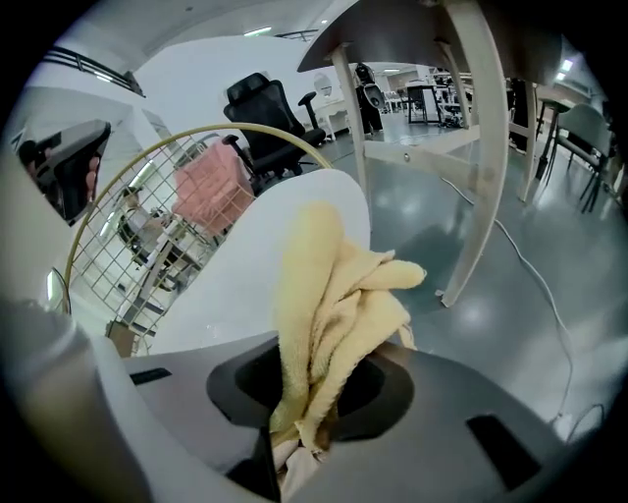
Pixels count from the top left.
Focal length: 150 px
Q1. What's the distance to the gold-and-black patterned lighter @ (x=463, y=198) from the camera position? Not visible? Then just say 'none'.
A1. none

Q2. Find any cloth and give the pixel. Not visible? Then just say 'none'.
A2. (x=329, y=314)

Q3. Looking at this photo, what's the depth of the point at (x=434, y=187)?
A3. About 80.0 cm.

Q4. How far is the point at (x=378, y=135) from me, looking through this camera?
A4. About 213.2 cm.

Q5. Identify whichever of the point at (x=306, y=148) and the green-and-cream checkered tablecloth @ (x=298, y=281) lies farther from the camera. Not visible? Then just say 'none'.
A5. none

